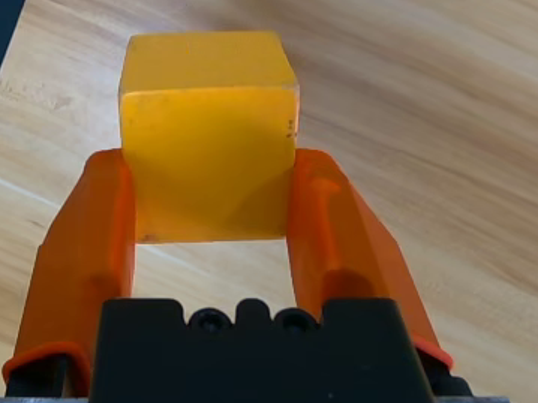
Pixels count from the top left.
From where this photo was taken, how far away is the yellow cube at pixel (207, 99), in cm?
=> 12.9
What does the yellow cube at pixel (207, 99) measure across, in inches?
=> 1.6
